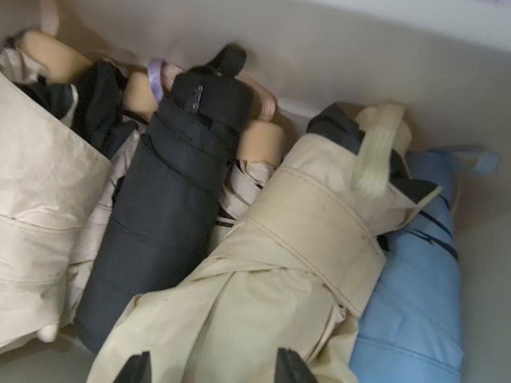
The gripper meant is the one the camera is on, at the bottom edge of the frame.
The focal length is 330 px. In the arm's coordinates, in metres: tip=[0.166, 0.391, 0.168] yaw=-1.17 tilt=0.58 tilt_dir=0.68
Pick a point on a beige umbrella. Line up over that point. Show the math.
Beige umbrella: pixel (252, 278)
Where the gripper would land: (222, 343)
Error right in the picture: about 0.010 m
Error up in the picture: about 0.020 m
Picture right, in the arm's axes = (cos(yaw), sin(yaw)) = (cos(-1.17), sin(-1.17)) = (0.390, -0.921)
Picture up, in the arm's axes = (-sin(yaw), cos(yaw)) = (0.921, 0.390)
Move = error right * picture right + error up * picture up = 0.010 * (0.390, -0.921) + 0.020 * (0.921, 0.390) = (0.022, -0.001) m
Target = tip + move = (0.166, 0.391) + (0.022, -0.001) = (0.188, 0.390) m
Length of the move = sqrt(0.022^2 + (-0.001)^2) = 0.022 m
Lined up before moving (within 0.02 m)? 0.022 >= 0.02, so no
